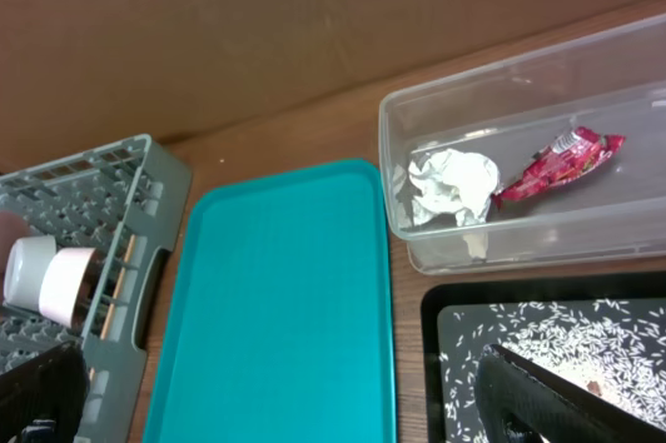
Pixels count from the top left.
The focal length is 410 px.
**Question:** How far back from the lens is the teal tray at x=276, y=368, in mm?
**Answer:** The teal tray at x=276, y=368 has a depth from the camera of 470 mm.

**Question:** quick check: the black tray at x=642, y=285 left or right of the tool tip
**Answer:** Measured against the claw, the black tray at x=642, y=285 lies right.

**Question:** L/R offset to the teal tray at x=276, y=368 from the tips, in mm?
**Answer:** With respect to the gripper tips, the lateral displacement of the teal tray at x=276, y=368 is 6 mm to the left.

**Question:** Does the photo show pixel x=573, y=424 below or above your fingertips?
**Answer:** Pixel x=573, y=424 appears below the fingertips in the photo.

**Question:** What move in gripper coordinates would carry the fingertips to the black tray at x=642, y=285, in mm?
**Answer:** The hand-frame displacement from the fingertips to the black tray at x=642, y=285 is 311 mm to the right, 127 mm down and 220 mm forward.

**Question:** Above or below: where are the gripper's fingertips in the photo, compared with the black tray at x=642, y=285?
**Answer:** In the photo, the gripper's fingertips are below the black tray at x=642, y=285.

